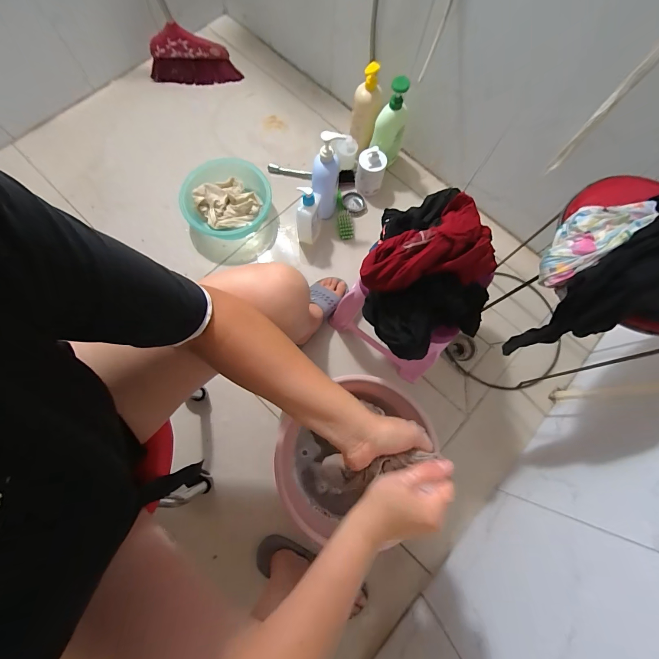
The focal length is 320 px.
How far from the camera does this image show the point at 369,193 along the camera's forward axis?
1.064 m

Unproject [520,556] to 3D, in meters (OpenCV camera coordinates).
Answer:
(0.368, 0.438, 0.617)

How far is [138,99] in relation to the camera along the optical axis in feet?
3.821

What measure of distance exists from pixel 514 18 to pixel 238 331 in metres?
0.900

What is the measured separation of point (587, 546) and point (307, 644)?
1.627 ft

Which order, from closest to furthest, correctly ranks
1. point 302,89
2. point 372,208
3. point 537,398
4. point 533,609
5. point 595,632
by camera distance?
point 595,632, point 533,609, point 537,398, point 372,208, point 302,89

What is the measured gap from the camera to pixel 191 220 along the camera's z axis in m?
0.914

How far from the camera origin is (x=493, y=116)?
0.871 m

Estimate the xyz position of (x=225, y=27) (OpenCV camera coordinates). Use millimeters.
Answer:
(-398, -1158, 1226)

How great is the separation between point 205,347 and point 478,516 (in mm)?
819

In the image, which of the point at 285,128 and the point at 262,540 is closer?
the point at 262,540

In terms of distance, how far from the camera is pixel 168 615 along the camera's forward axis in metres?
0.365

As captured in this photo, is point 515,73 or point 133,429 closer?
point 133,429

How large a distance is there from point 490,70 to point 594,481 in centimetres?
94.8

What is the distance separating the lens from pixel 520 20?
0.680 meters

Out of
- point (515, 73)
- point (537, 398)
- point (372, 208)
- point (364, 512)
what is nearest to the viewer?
point (364, 512)

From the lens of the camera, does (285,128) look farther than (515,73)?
Yes

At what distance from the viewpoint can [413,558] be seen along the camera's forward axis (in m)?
0.805

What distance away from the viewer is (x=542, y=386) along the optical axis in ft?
3.041

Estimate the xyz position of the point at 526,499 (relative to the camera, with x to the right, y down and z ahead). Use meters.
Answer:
(0.439, 0.378, 0.714)

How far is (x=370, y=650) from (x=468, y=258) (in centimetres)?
89.4

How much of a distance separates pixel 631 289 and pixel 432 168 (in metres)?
0.810

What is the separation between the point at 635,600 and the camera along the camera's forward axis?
16.09 inches
